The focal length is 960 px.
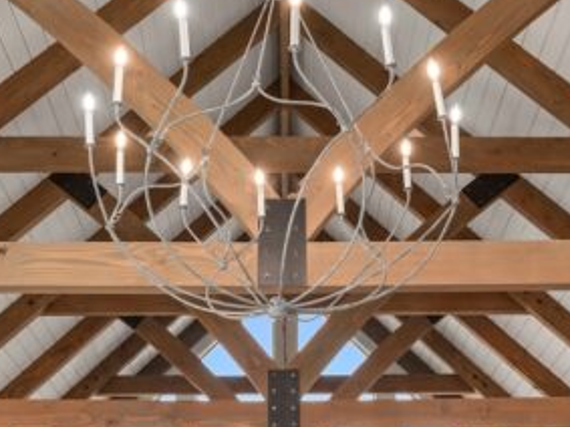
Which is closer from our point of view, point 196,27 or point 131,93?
point 131,93

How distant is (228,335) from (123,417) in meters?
0.88

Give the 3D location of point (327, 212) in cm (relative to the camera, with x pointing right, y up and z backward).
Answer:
(17, 0, -382)

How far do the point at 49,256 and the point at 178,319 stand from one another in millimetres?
6046

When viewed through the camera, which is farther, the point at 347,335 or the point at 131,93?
the point at 347,335

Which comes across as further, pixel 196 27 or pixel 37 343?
pixel 37 343

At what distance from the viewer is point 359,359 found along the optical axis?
10.2 metres

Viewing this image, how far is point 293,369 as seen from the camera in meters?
6.31

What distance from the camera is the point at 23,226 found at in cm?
639

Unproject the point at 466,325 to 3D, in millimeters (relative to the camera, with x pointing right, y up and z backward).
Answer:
(1605, -987, -8558)

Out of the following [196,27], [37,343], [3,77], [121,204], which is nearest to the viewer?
[121,204]

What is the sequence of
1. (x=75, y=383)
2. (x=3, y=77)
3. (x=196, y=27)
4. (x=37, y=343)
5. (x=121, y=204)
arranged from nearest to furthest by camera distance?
(x=121, y=204), (x=3, y=77), (x=196, y=27), (x=37, y=343), (x=75, y=383)

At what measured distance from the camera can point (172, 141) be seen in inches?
157

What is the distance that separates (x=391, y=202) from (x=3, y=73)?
3720mm

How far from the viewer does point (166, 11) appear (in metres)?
6.09

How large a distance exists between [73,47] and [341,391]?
185 inches

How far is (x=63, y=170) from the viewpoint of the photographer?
5.50m

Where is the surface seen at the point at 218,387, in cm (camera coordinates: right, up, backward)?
(-57, -150, -841)

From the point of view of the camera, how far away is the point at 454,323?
9.05 metres

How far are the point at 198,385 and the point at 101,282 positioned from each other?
4.79 m

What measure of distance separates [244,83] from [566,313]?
9.75ft

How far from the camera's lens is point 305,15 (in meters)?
6.74

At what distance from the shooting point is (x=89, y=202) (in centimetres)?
636
